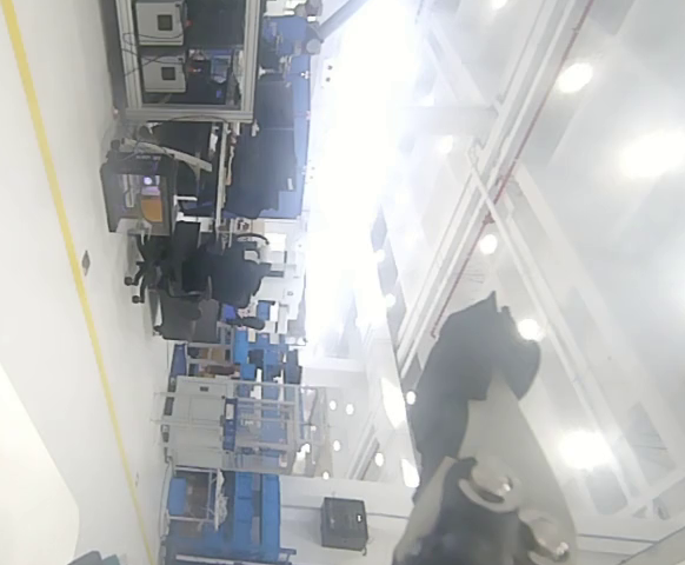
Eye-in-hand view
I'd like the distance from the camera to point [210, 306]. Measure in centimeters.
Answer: Depth: 453.4 cm.
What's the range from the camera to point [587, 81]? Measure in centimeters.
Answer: Point [587, 81] sits about 650.3 cm away.
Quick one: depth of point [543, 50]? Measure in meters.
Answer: Somewhere near 6.767 m.
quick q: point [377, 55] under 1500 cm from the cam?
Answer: yes
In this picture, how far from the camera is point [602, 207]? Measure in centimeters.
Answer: It's roughly 621.5 cm from the lens.
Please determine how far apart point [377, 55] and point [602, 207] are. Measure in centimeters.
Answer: Estimated: 314.6 cm.
